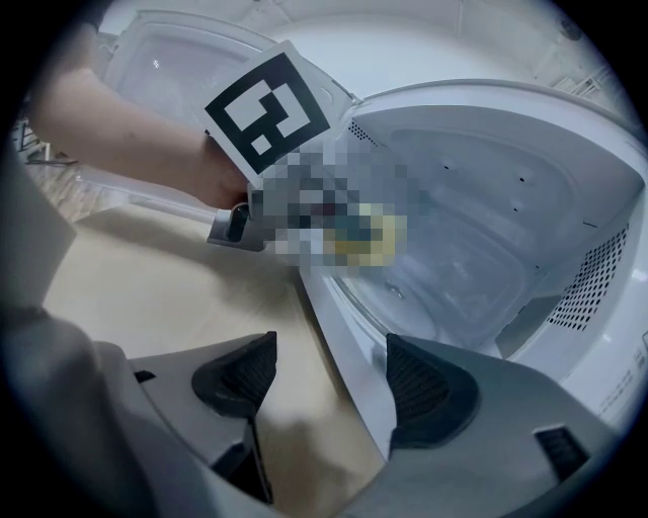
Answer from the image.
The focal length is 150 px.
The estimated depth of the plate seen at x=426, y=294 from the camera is 279 mm.
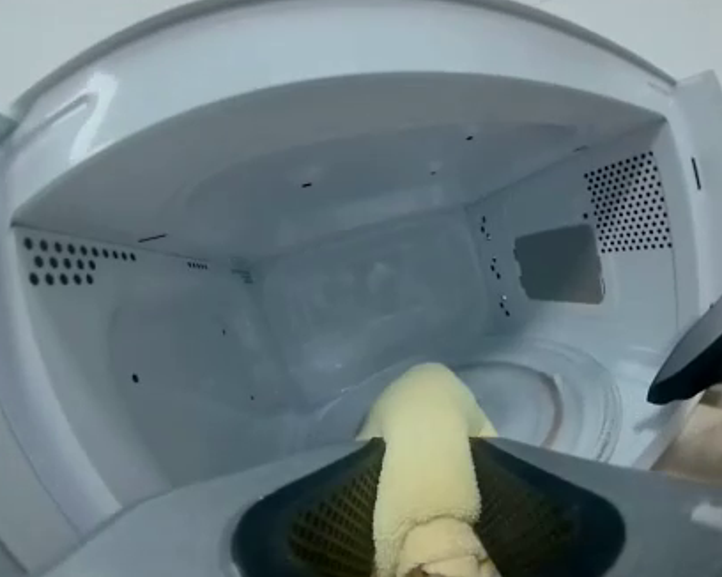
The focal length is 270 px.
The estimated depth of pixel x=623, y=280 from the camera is 139 mm.
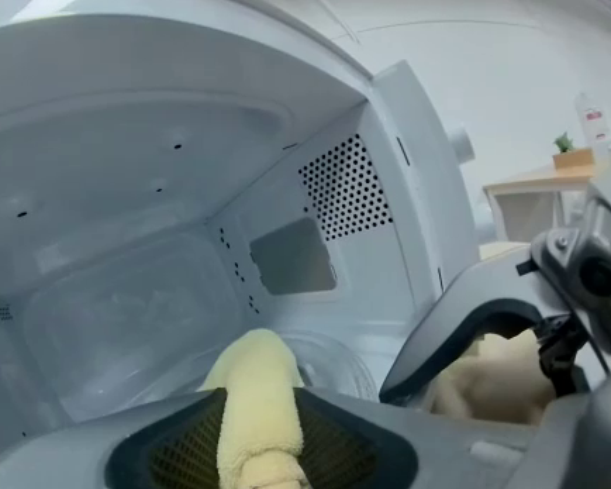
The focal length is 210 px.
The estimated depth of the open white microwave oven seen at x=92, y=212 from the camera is 127 mm.
